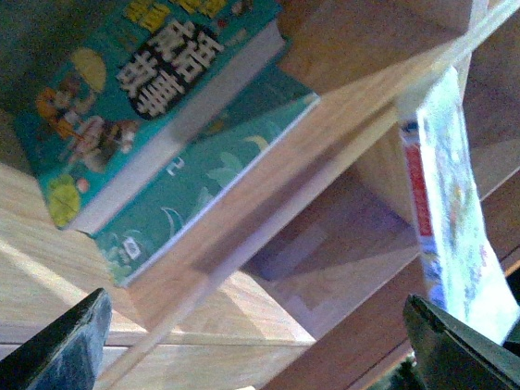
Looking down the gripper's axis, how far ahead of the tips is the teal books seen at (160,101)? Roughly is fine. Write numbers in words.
Twenty-three centimetres.
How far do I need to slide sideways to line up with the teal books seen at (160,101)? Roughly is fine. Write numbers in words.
Six centimetres to the left.
